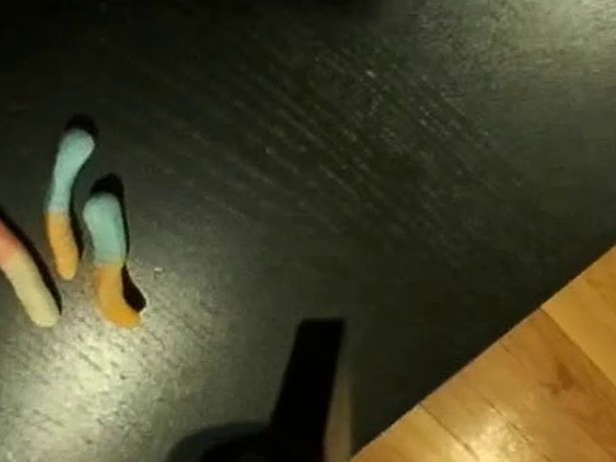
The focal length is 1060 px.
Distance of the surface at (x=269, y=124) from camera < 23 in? Yes
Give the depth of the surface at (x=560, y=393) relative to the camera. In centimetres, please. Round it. 130 cm
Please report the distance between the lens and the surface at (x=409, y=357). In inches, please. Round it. 16 in
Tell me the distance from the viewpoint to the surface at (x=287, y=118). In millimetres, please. 367 mm
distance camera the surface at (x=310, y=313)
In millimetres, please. 397 mm
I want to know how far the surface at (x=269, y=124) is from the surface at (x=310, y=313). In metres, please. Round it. 0.07 m
